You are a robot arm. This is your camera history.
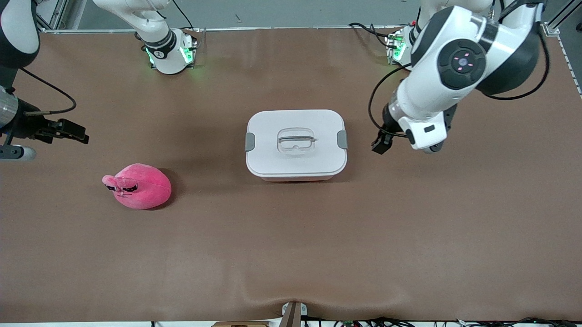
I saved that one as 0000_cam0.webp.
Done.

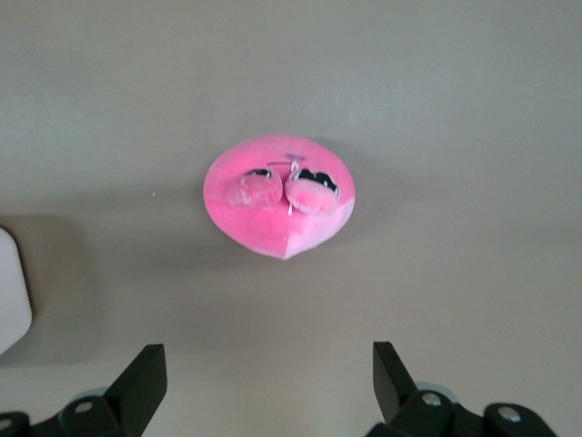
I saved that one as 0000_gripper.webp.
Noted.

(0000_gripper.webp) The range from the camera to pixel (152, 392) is 13.6 cm.
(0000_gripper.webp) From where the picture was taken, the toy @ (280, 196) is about 34.3 cm away.
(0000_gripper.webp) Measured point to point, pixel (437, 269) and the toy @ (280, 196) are 32.6 cm apart.
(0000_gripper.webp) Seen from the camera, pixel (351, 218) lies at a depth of 53.0 cm.
